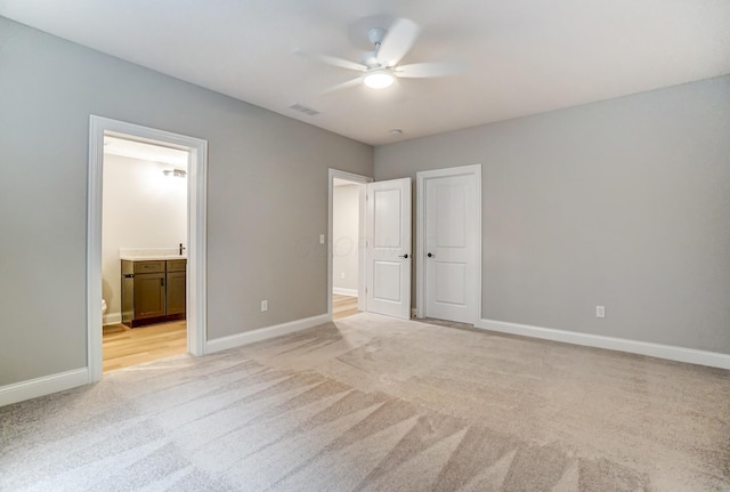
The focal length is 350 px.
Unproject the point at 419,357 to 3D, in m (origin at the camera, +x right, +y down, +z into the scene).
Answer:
(0.53, 1.09, 3.44)

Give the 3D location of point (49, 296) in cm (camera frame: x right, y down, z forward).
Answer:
(-233, 37, 260)

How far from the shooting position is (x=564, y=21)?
2367 millimetres

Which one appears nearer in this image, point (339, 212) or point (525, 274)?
point (525, 274)

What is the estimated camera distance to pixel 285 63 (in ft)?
9.71

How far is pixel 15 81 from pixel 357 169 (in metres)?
3.71

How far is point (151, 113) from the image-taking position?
3.10 metres

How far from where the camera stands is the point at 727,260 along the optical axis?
3160mm

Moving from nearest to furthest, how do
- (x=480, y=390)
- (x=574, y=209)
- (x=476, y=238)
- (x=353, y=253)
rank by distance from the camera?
(x=480, y=390) < (x=574, y=209) < (x=476, y=238) < (x=353, y=253)

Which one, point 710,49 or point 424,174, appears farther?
point 424,174

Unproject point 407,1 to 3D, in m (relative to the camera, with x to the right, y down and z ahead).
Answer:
(0.26, -1.51, 2.18)

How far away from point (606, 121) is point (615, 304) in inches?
75.6

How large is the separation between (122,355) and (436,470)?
130 inches

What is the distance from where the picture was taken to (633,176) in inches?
141

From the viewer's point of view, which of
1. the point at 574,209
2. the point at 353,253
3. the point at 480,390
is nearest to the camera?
the point at 480,390

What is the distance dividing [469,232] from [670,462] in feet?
10.5

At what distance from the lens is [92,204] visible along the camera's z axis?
9.10ft

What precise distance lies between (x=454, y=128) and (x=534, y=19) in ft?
7.74

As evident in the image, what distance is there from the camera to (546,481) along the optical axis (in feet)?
5.53

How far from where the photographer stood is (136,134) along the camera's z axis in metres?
3.00

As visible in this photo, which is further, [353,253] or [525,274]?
[353,253]

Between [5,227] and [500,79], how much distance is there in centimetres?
405

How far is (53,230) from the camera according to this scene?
8.55 feet
